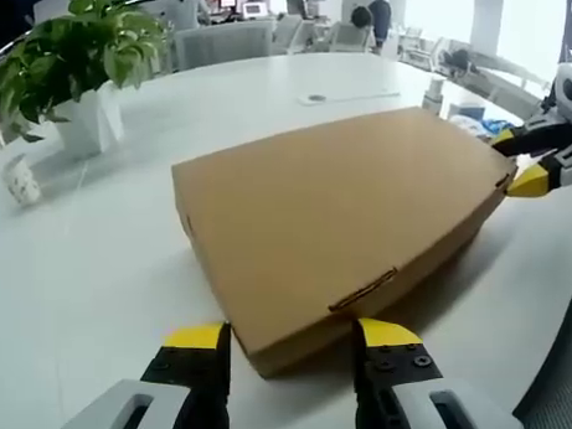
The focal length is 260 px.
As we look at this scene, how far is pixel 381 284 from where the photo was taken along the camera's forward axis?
11.4 centimetres

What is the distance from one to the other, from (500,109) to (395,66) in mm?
471

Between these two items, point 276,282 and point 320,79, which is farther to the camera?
point 320,79

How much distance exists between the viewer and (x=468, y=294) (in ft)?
0.647

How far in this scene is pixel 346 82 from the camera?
2.130 feet

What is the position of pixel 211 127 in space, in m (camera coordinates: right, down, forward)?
(-0.135, -0.158, 0.445)

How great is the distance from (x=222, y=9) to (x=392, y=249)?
6620mm

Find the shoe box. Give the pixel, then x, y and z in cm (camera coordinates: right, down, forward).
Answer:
[343,220], at (3.1, 0.3, 14.0)

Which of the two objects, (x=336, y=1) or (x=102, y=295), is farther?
(x=336, y=1)

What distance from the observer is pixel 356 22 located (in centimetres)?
213.3

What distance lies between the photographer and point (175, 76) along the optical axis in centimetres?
80.9

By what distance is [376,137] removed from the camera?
20.8cm

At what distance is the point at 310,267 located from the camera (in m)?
0.120

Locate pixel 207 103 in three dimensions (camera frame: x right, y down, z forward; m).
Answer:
(-0.177, -0.251, 0.542)

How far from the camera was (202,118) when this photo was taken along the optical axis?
0.476 meters

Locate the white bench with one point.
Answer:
(63,294)

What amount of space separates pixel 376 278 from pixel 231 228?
3.07 inches

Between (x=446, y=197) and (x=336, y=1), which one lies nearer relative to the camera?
(x=446, y=197)

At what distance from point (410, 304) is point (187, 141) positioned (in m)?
0.394
